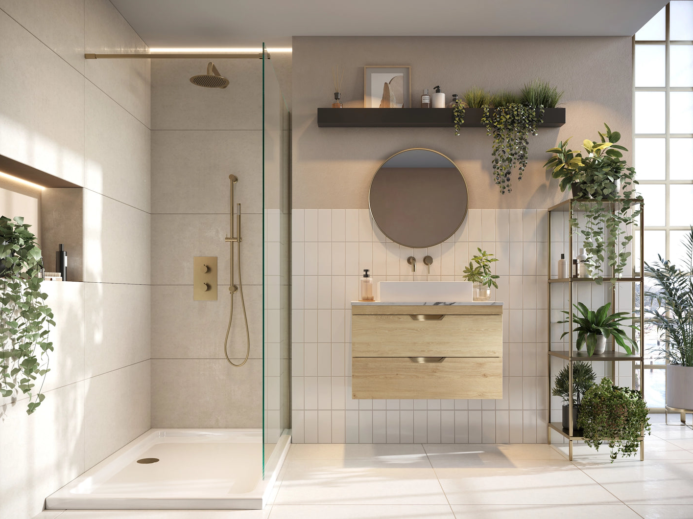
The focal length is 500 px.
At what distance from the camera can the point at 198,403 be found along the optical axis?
10.4 feet

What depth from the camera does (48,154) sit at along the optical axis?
2313mm

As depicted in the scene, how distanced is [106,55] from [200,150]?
2.29 ft

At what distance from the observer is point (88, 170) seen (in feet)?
8.73

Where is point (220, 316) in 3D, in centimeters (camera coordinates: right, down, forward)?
(-78, 35, 312)

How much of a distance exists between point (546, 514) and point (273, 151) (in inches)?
86.6

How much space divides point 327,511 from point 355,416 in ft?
3.43

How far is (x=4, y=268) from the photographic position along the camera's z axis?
1.98 m

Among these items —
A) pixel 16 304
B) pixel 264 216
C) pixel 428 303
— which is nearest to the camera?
pixel 16 304

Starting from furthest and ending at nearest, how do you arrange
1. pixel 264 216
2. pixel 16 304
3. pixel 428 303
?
1. pixel 428 303
2. pixel 264 216
3. pixel 16 304

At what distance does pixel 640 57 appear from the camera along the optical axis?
13.1ft

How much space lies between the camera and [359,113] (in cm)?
326

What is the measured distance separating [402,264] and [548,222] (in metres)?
1.01

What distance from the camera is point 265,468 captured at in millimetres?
2385

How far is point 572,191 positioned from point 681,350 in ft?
4.83

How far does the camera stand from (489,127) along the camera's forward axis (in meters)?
3.26

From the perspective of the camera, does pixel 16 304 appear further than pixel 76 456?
No

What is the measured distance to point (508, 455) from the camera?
3.05 meters

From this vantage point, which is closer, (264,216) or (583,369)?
(264,216)

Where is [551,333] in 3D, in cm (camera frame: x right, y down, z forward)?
(136, 49, 331)

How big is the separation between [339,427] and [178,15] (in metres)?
2.80

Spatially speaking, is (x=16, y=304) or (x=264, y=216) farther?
(x=264, y=216)

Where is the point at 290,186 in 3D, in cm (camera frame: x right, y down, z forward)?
(-38, -50, 340)
